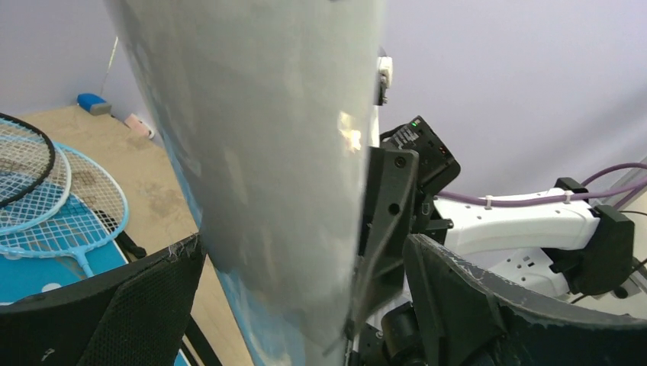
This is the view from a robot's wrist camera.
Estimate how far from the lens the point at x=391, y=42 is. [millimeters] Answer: 612 mm
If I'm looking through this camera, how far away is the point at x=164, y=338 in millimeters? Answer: 109 mm
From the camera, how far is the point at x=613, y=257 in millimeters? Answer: 365 mm
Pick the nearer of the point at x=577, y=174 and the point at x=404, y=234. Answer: the point at x=404, y=234
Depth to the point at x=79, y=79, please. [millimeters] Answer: 667 mm
